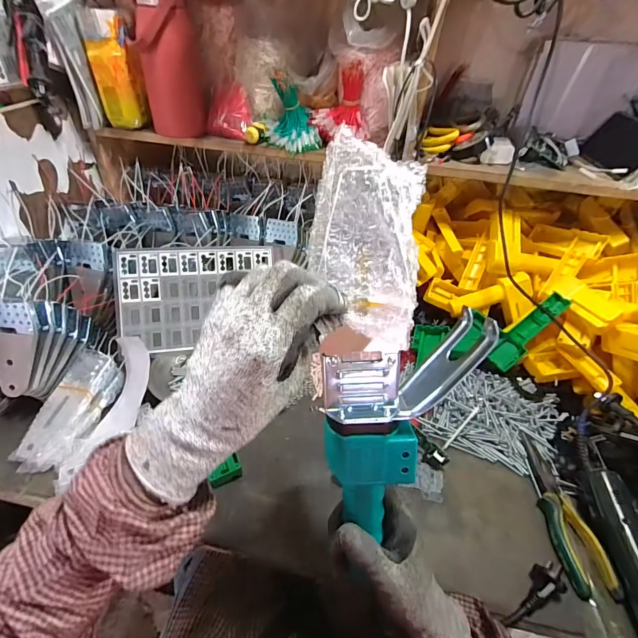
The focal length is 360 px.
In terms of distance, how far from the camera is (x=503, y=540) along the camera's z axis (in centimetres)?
46.0

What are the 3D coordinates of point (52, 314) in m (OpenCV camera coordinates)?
(-0.385, -0.006, 0.501)

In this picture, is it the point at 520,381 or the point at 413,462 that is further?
the point at 520,381

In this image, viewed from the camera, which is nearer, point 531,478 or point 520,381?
point 531,478

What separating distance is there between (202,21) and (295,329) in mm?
668

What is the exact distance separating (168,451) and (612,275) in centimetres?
73.7

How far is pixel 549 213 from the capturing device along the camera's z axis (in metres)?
0.731

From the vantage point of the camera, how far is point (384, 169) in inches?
9.30

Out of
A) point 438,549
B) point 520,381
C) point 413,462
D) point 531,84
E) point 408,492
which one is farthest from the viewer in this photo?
point 531,84

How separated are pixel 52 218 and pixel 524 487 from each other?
866 millimetres

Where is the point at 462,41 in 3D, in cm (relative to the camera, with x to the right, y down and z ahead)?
(26.5, -51.7, 67.8)

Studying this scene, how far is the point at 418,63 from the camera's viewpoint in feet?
1.640

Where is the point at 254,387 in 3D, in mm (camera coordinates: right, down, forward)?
(-38, 40, 209)

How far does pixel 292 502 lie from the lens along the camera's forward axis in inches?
18.58

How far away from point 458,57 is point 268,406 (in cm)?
79.0

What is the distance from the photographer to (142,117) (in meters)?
0.645

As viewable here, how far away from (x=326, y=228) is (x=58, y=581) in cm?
28.5

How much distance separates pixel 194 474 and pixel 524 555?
44.0cm

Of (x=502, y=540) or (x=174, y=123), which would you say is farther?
(x=174, y=123)

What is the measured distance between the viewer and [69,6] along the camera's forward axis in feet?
1.784

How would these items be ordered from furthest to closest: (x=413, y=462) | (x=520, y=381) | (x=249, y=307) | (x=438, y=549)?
(x=520, y=381) > (x=438, y=549) > (x=413, y=462) > (x=249, y=307)

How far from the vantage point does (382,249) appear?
0.813 feet

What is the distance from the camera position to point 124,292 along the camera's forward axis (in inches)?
22.92
